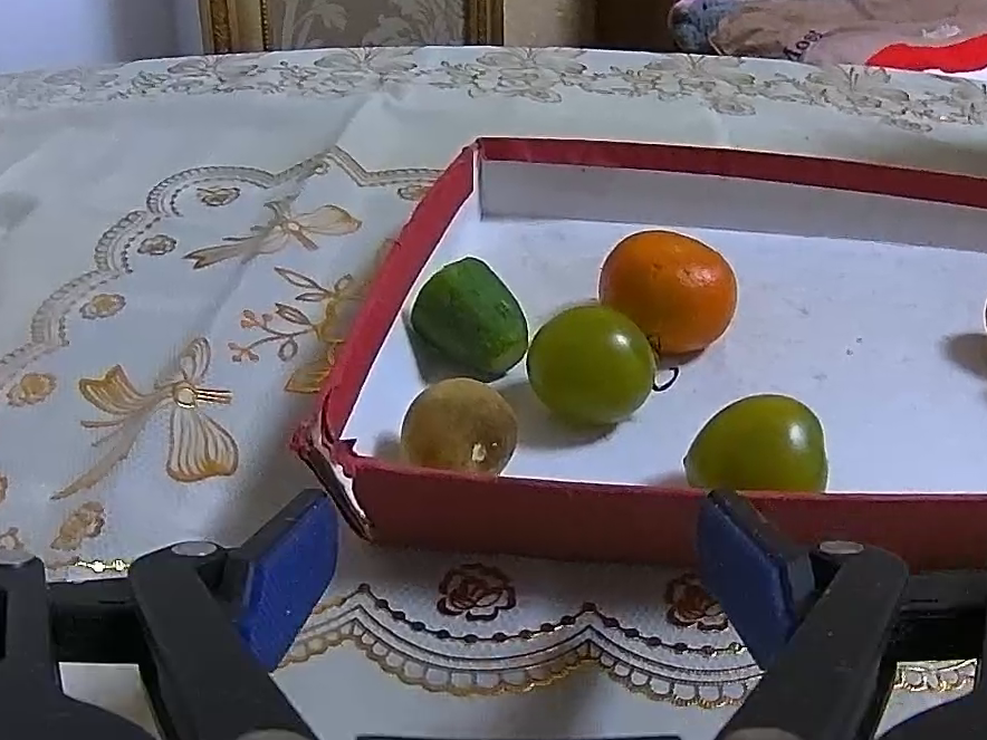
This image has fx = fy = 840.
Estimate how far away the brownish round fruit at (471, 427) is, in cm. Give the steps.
Physical span ≈ 3.0 cm
Edges: (404, 416), (518, 435)
Span in the image = sqrt((518 - 404)^2 + (435 - 416)^2) = 116 px
Depth = focal length * physical span / span in the image = 840 * 3.0 / 116 = 21.7 cm
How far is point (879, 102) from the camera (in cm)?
54.0
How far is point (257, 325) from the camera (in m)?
0.277
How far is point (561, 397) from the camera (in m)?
0.227
